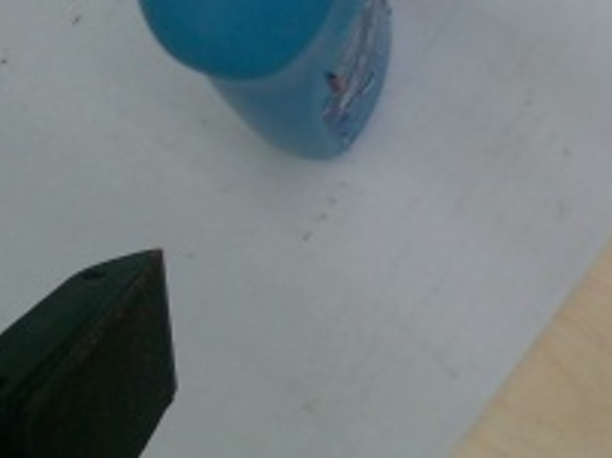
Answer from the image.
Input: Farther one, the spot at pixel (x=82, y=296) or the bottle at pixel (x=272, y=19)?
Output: The bottle at pixel (x=272, y=19) is the more distant one.
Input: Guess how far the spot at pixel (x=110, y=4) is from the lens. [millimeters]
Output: The camera is 333 mm from the spot at pixel (x=110, y=4).
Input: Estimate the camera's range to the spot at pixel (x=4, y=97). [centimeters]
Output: Somewhere near 34.0 cm.
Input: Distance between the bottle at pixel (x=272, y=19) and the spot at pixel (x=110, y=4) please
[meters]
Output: Roughly 0.209 m.
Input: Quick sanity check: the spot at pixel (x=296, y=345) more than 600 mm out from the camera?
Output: no
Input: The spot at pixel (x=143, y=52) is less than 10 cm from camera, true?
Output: no
